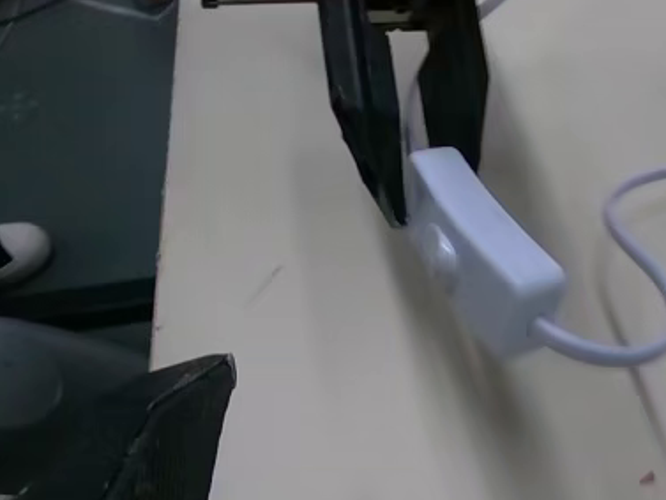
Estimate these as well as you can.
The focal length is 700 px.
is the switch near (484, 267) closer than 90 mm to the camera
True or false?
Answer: false
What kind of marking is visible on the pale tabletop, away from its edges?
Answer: A short, thin scratch-like line
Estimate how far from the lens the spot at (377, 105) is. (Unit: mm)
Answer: 183 mm
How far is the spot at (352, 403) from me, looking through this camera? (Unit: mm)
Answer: 243 mm
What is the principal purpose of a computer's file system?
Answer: A file system organises how data is stored and retrieved on a storage device.
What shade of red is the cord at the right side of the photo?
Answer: The cord is not red; it is whitish.
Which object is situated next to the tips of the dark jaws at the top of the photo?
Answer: A small inline cord switch
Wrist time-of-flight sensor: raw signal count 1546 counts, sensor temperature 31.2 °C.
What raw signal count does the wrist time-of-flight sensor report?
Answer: 1546 counts
